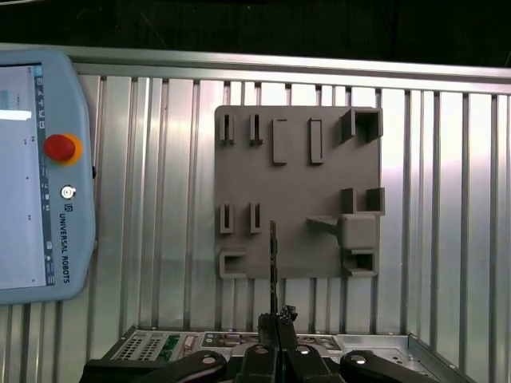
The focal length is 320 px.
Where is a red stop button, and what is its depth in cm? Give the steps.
Location: (59, 148)
Edge pixels: (59, 134), (59, 160)
Apparent size = 160 - 134 = 26 px
Physical size ≈ 2.9 cm
Distance from the camera = focal length · physical size / apparent size = 320 · 2.9 / 26 = 35.7 cm
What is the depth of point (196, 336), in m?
0.371
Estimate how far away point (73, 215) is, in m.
0.359
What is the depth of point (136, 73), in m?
0.402
